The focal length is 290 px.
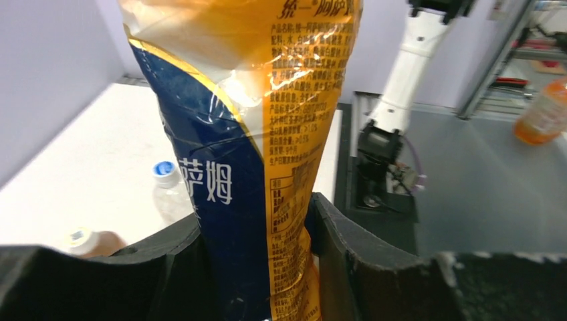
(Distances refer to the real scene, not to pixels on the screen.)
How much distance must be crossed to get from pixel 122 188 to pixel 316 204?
61.4 cm

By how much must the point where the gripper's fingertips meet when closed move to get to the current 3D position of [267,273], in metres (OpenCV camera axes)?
(0.001, 0.018, -0.058)

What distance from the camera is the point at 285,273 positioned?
0.094 m

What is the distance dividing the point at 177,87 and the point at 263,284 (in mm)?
65

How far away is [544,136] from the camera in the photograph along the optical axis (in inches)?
26.93

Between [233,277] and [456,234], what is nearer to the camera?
[233,277]

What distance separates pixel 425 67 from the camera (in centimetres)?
45.2

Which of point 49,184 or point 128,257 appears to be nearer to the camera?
point 128,257

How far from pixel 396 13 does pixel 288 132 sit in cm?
73.1

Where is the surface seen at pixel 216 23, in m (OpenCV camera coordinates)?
(-0.014, -0.030, 0.061)

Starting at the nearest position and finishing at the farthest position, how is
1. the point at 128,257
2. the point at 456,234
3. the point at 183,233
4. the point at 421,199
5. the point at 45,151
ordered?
the point at 128,257, the point at 183,233, the point at 456,234, the point at 421,199, the point at 45,151

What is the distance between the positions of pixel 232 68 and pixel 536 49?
56.87 inches

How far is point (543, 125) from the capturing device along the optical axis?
0.666 m

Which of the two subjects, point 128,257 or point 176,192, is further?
point 176,192

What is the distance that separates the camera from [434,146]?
27.93 inches

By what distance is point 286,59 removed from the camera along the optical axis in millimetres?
65

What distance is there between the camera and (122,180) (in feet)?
2.076

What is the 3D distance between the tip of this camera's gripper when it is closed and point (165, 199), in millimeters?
294

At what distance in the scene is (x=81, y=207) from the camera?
22.99 inches

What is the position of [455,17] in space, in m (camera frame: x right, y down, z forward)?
(0.243, -0.206, 0.402)

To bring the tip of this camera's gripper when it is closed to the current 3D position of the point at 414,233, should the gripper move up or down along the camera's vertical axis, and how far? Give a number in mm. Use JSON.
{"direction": "down", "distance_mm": 115}

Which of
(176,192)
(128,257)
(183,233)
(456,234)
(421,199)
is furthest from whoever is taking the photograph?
(421,199)

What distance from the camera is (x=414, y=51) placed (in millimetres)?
443

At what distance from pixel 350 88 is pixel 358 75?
0.047 m

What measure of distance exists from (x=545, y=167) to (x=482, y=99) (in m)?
0.216

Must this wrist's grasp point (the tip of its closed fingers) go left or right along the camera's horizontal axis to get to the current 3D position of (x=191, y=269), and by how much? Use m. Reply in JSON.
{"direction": "left", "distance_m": 0.020}

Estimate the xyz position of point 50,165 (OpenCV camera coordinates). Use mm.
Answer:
(-533, 3, 658)
